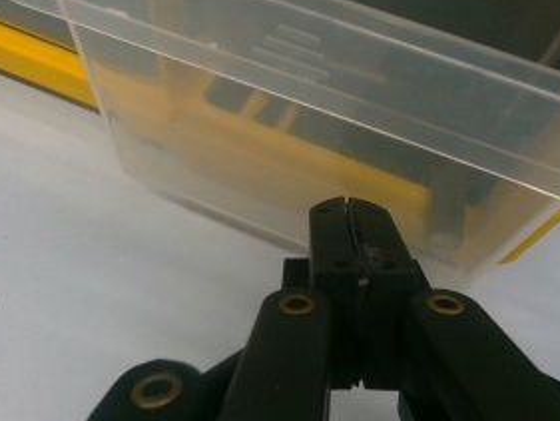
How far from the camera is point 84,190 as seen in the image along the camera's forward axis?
0.168 meters

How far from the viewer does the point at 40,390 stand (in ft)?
0.425

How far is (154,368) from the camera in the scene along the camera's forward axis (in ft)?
0.202

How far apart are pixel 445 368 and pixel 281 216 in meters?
0.101

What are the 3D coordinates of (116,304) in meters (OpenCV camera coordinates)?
(-0.054, 0.031, 0.145)

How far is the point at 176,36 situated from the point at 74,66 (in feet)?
0.292

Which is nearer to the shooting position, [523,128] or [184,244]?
[523,128]

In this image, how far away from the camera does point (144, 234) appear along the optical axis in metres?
0.160

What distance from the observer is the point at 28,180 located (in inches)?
6.63

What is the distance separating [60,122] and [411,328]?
0.559 ft

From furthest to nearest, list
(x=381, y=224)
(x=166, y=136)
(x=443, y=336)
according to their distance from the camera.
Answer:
(x=166, y=136), (x=381, y=224), (x=443, y=336)

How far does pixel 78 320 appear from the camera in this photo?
0.141 m

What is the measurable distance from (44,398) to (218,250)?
68 mm

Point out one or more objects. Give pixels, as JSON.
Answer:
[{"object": "clear plastic drawer", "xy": [359, 104]}]

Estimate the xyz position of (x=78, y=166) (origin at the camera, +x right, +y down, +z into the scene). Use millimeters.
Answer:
(-79, -17, 174)

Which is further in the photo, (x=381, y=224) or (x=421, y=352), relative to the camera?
(x=381, y=224)

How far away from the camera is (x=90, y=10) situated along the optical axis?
10.6cm

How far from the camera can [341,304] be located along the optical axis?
78mm
